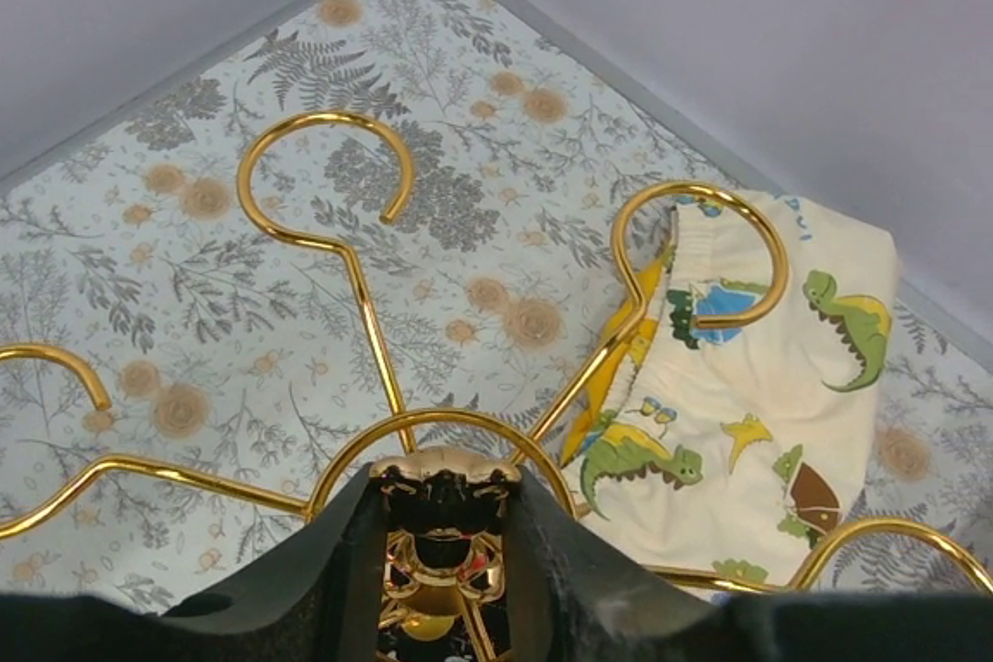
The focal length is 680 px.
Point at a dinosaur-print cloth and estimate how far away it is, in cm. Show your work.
Location: (726, 453)
Edge pixels: (646, 347), (870, 442)
Apparent span = √((870 - 646)² + (442 - 347)²) = 243 px
Actual span ≈ 16.2 cm
Depth = focal length · actual span / apparent span = 680 · 16.2 / 243 = 45.3 cm
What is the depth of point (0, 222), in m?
0.52
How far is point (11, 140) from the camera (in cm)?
55.9
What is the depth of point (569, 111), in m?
0.60
